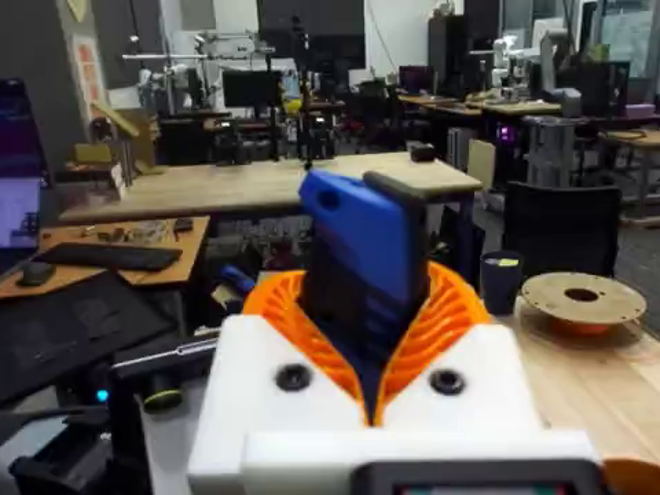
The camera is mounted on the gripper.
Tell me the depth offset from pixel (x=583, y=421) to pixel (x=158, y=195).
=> 1.16 m
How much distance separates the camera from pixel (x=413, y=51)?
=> 5.41 m
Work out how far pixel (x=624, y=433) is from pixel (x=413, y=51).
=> 5.38 m
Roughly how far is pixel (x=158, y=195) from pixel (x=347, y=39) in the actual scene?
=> 3.71 m
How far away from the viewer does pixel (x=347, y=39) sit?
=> 4.91 m
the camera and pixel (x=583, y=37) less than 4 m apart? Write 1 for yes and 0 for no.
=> 0
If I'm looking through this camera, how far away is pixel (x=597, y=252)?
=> 1.46 m
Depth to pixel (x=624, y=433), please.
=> 0.61 m
